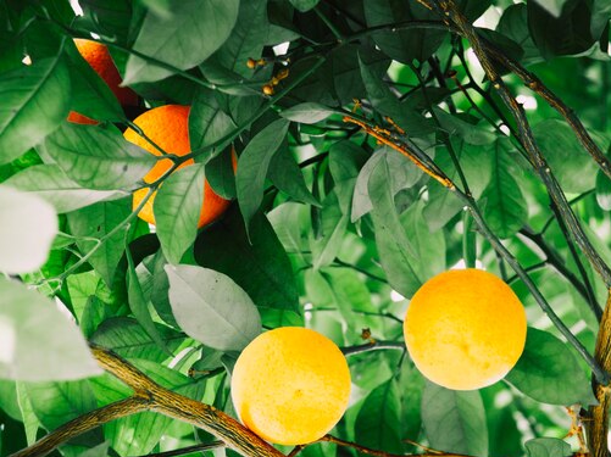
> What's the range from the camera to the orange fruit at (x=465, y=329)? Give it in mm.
666mm.
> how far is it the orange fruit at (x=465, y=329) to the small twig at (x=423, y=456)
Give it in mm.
89mm.
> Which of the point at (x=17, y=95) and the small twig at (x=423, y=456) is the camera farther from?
The small twig at (x=423, y=456).
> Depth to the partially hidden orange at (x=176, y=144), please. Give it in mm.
702mm.
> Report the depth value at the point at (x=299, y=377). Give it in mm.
644mm.
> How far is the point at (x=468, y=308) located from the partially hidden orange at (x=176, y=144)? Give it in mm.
206mm.
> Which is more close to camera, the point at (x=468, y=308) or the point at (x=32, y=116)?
The point at (x=32, y=116).
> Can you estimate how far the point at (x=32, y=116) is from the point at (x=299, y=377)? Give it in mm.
202mm.
